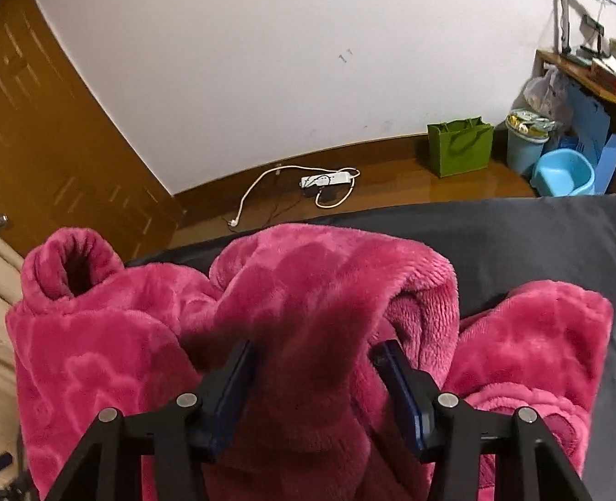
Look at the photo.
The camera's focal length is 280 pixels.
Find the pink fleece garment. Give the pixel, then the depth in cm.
column 267, row 316, 10.3 cm
